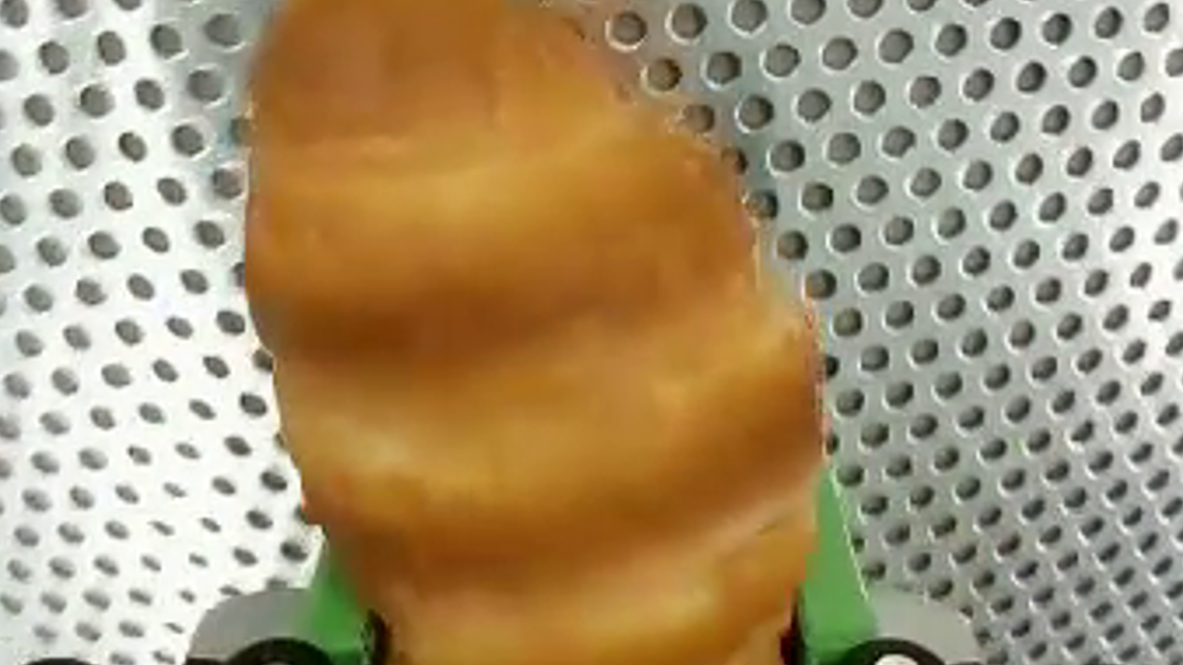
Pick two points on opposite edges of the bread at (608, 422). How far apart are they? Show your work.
True span ≈ 4.9 cm
Opposite edges: (311, 512), (818, 360)
Span in pixels = √((818 - 311)² + (512 - 360)²) = 529 px
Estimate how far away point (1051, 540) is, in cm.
20.6
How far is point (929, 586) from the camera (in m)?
0.21
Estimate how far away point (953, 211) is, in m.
0.18
